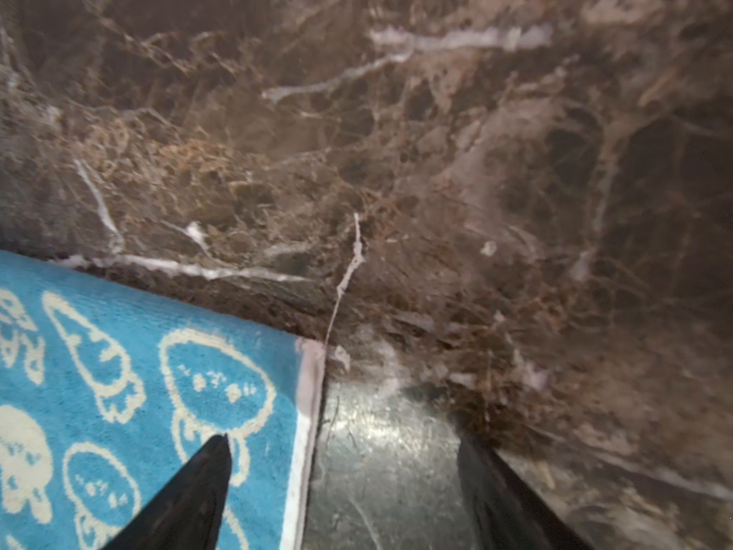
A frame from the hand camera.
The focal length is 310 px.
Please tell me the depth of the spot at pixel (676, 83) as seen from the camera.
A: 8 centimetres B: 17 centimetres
A
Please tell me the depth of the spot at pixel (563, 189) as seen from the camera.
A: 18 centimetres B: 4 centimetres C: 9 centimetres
C
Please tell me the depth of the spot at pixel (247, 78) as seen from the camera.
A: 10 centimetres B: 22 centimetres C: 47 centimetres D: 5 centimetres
A
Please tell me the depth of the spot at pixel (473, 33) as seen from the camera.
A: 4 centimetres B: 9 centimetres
B
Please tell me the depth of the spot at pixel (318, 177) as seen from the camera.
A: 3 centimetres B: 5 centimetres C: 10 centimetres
C
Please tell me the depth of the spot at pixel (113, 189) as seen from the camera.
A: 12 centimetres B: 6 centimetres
A
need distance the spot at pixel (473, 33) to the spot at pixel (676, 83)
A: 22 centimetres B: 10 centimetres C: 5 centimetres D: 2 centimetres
C
